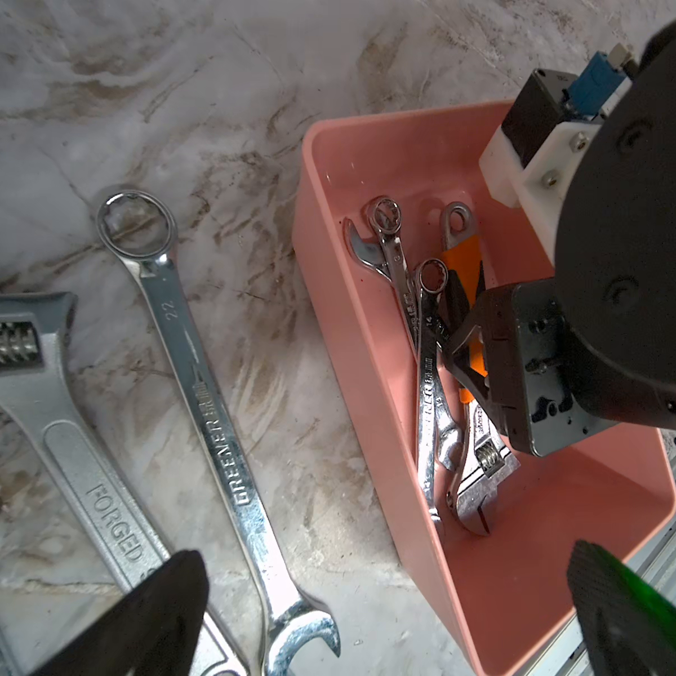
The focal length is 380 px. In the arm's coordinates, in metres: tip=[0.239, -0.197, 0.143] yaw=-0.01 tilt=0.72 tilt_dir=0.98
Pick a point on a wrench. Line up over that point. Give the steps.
Wrench: pixel (299, 621)
Spot straight below the gripper: (288, 472)
Offset right in the picture ≈ 0.007 m
Offset up in the picture ≈ -0.073 m
Picture right, in the arm's axes = (cos(yaw), sin(yaw)) = (cos(-0.01), sin(-0.01)) = (1.000, -0.010)
Picture up, in the arm's axes = (-sin(yaw), cos(yaw)) = (0.010, 1.000)
Move = offset right * picture right + offset up * picture up = 0.007 * (1.000, -0.010) + (-0.073) * (0.010, 1.000) = (0.006, -0.073) m
Goal = tip + move = (0.239, -0.197) + (0.006, -0.073) = (0.245, -0.270) m
Length of the move = sqrt(0.006^2 + (-0.073)^2) = 0.073 m
Lined up already (within 0.02 m)? 0.073 >= 0.02, so no
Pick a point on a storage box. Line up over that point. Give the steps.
Storage box: pixel (599, 491)
Spot straight below the gripper: (288, 472)
Offset right in the picture ≈ 0.191 m
Offset up in the picture ≈ -0.020 m
Picture right, in the arm's axes = (cos(yaw), sin(yaw)) = (cos(-0.01), sin(-0.01)) = (1.000, -0.010)
Picture up, in the arm's axes = (-sin(yaw), cos(yaw)) = (0.010, 1.000)
Move = offset right * picture right + offset up * picture up = 0.191 * (1.000, -0.010) + (-0.020) * (0.010, 1.000) = (0.191, -0.022) m
Goal = tip + move = (0.239, -0.197) + (0.191, -0.022) = (0.430, -0.219) m
Length of the move = sqrt(0.191^2 + (-0.022)^2) = 0.192 m
Lined up already (within 0.02 m)? 0.192 >= 0.02, so no
